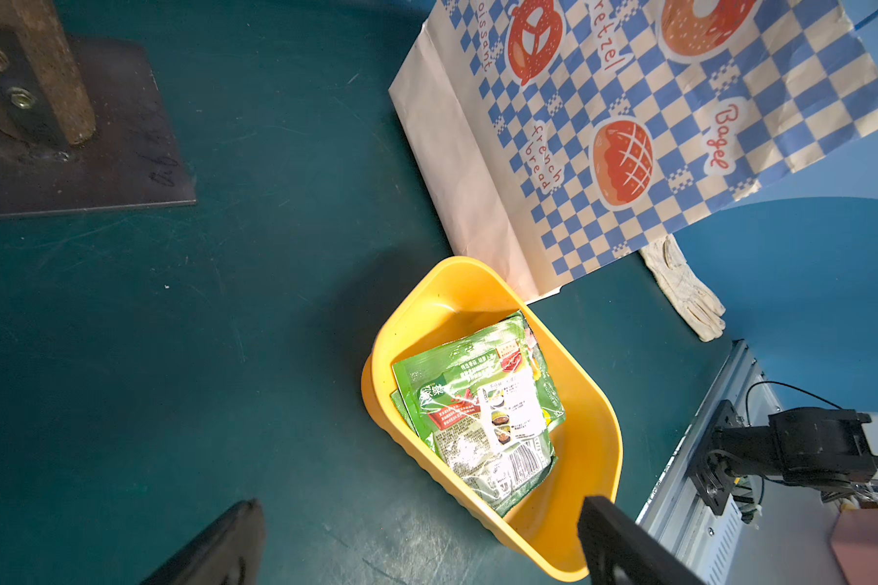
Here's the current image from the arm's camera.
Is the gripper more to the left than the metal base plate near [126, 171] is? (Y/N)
N
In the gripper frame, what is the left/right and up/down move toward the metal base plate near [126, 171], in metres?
Move the gripper 0.215 m left and 0.064 m up.
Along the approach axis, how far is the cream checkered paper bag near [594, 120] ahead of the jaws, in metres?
Looks like 0.205 m.
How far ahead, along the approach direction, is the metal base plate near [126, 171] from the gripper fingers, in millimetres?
Close to 189 mm.
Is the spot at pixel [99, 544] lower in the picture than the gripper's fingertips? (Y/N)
Y.
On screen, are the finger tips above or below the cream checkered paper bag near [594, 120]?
In the picture, the finger tips are below the cream checkered paper bag near [594, 120].
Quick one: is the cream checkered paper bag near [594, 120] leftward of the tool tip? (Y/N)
N
